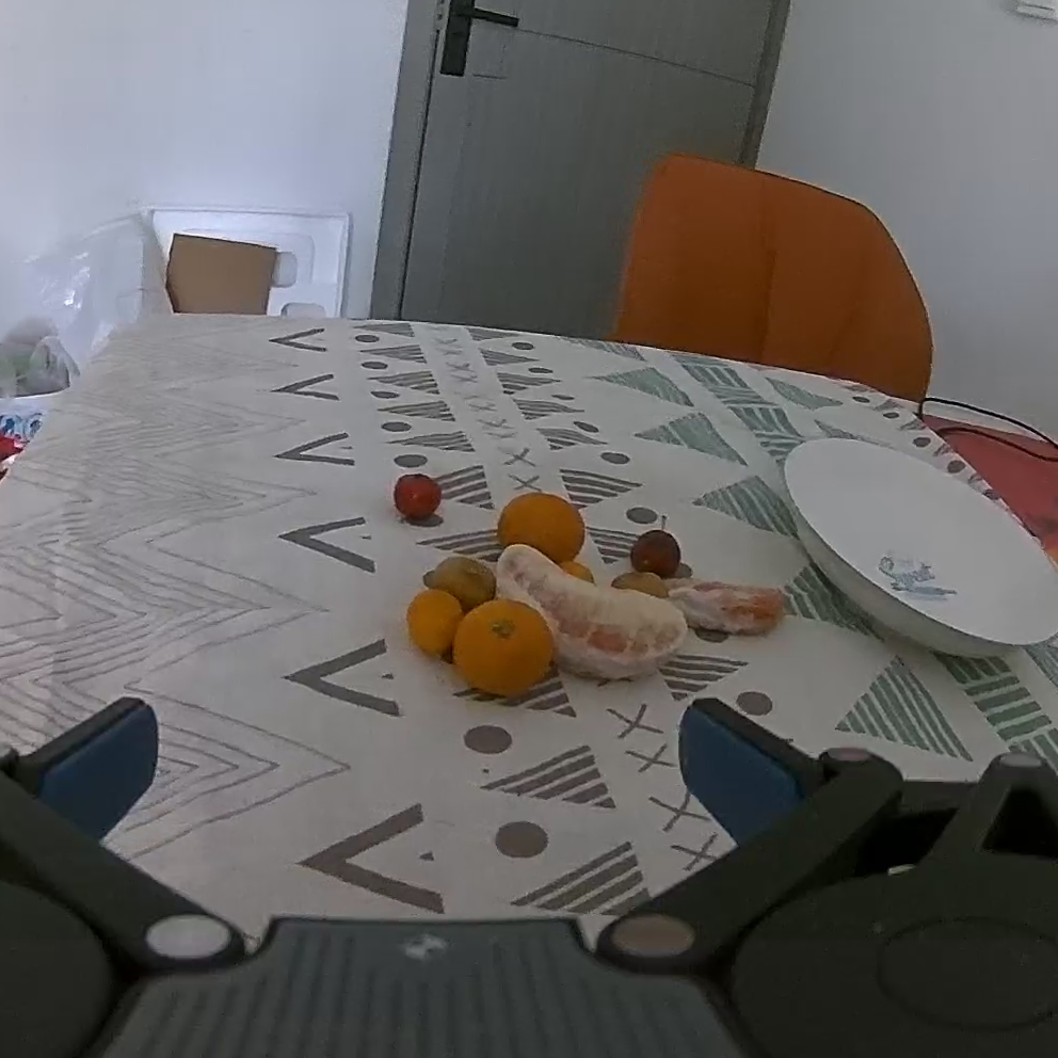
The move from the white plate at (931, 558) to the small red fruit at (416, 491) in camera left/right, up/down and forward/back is 12.7 in to the left, 1.5 in up and 1.5 in back.
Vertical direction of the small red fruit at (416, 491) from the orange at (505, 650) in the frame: up
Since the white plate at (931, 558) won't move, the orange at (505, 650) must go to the right in the image to meet it.
